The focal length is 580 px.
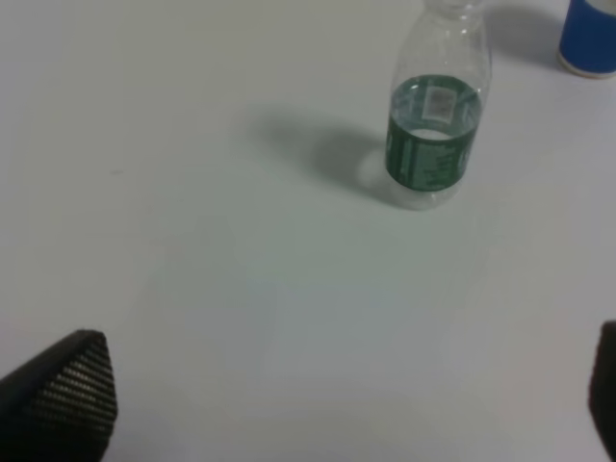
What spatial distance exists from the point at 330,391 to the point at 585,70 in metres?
0.342

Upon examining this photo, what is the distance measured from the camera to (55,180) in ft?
1.442

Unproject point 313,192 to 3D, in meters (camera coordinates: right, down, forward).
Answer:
(0.000, -0.031, 0.429)

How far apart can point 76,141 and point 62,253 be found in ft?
0.361

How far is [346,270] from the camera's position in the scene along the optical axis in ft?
1.275

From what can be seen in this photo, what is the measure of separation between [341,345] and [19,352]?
0.193m

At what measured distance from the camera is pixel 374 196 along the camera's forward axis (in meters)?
0.426

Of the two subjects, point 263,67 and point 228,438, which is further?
point 263,67

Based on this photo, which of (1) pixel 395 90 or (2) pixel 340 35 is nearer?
(1) pixel 395 90

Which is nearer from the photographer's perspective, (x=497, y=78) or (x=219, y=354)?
(x=219, y=354)

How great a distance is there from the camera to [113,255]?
39.8 cm

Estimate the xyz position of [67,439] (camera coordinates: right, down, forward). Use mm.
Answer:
(-40, 33, 95)

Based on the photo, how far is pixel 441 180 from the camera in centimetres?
39.0

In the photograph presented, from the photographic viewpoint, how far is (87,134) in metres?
0.469

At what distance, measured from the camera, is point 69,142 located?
1.520 ft

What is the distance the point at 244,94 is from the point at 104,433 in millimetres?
427

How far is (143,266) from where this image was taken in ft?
1.286

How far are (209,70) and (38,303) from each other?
0.811 feet

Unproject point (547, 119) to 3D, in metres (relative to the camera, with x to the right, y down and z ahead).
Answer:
(0.186, -0.091, 0.469)

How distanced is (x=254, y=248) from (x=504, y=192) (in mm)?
185

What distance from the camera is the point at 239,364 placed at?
1.142ft
